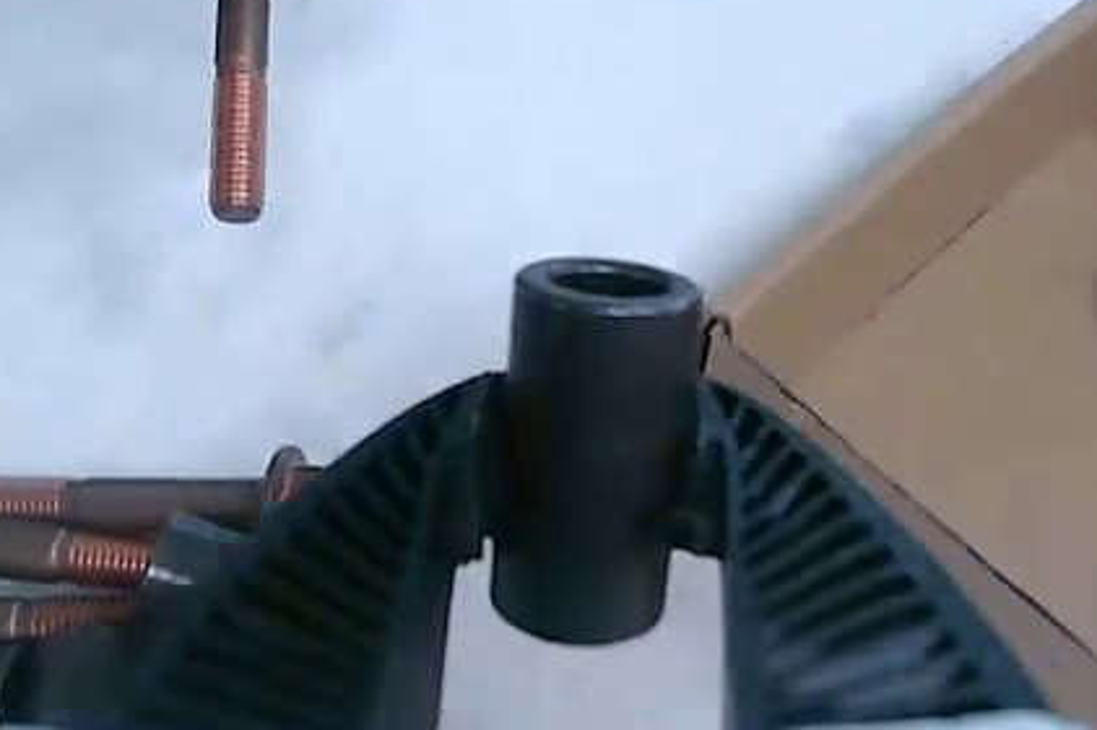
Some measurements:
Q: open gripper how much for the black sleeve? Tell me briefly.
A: Around 21 millimeters across.
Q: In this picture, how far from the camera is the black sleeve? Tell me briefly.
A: 120 millimeters, roughly.
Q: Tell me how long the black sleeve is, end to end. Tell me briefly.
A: I'd guess 42 millimeters.
